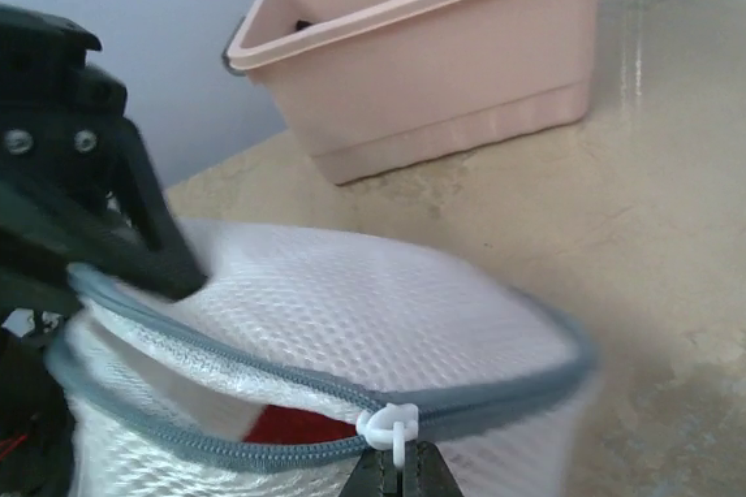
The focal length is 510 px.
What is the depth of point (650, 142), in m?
0.396
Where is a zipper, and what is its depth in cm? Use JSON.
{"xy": [442, 420], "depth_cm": 11.3}
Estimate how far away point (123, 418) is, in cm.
13.0
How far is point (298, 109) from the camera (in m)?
0.413
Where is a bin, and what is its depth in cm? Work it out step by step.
Pixel: (384, 78)
Endpoints: (263, 85), (589, 85)
Span in pixels = 589 - 263 = 326 px
Real span: about 25.9 cm
Distance from the camera = focal length * real span / span in pixels = 510 * 25.9 / 326 = 40.5 cm
